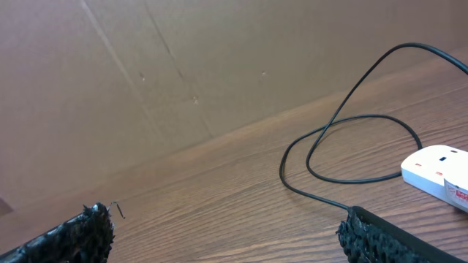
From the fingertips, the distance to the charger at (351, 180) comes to 0.293 m.
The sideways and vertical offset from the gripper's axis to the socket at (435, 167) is 0.227 m right and 0.076 m down.
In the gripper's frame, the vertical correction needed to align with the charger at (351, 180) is 0.130 m down.
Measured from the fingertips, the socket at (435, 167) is 0.284 m away.
